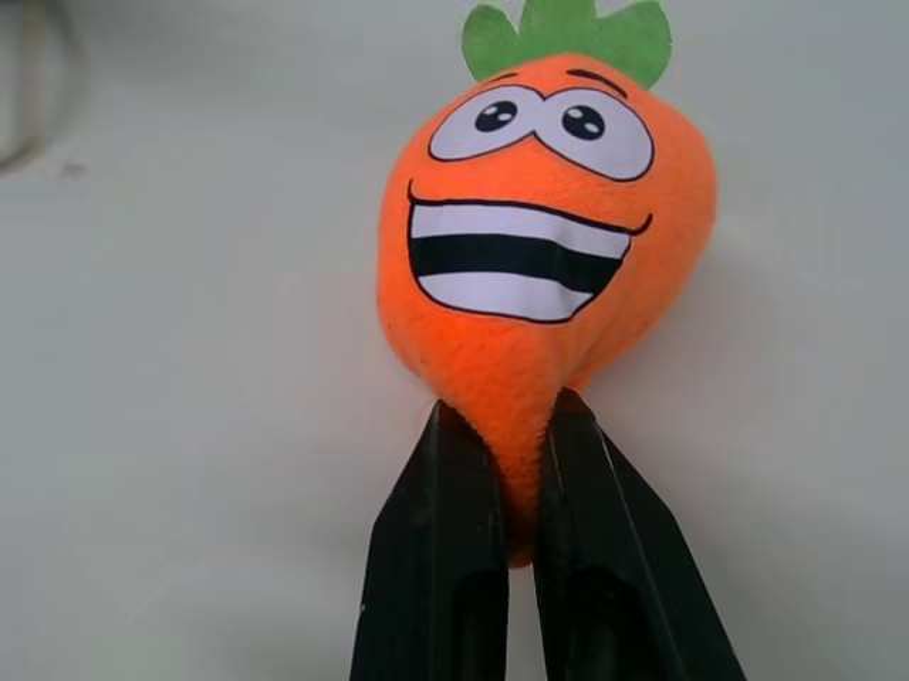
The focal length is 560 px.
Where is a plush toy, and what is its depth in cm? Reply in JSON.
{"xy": [550, 205], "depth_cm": 8.6}
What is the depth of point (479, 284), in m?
0.083
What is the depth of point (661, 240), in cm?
9.3
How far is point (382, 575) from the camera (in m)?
0.063
